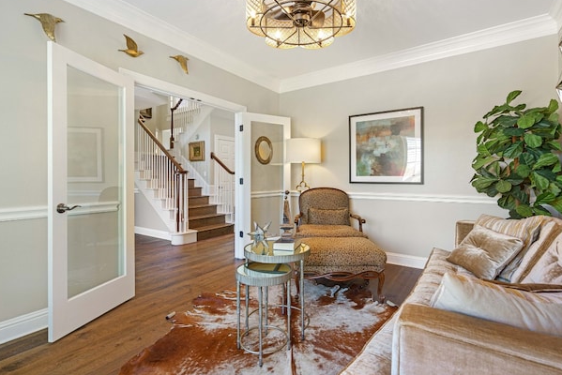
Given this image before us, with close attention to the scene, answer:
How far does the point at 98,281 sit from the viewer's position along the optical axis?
8.03 feet

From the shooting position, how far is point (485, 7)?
8.62ft

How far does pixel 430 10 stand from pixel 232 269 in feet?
11.4

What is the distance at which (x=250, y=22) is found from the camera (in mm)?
2042

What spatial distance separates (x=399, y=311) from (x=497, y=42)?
3443 millimetres

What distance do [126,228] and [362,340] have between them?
7.26 ft

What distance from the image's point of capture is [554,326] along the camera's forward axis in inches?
32.5

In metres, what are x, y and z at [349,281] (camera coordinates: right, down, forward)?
(0.73, 1.00, 3.09)

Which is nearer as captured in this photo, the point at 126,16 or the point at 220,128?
the point at 126,16

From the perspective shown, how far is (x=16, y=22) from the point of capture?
2.09m

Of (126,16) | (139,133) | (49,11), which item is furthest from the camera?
(139,133)

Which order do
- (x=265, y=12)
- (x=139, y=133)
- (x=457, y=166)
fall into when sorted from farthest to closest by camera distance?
1. (x=139, y=133)
2. (x=457, y=166)
3. (x=265, y=12)

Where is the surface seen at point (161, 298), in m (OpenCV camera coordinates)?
(-1.12, 1.04, 2.77)

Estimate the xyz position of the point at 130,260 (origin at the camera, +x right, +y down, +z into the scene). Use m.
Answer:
(-1.39, 0.67, 2.74)

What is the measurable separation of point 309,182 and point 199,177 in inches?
134

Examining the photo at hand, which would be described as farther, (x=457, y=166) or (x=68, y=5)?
(x=457, y=166)

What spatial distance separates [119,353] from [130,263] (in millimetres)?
988

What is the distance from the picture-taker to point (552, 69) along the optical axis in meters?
2.82

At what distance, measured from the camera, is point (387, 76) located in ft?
12.3

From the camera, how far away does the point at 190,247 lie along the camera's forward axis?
491cm

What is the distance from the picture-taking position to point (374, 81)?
3.84 m

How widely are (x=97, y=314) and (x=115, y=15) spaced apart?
2576 millimetres

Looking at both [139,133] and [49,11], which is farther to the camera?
[139,133]
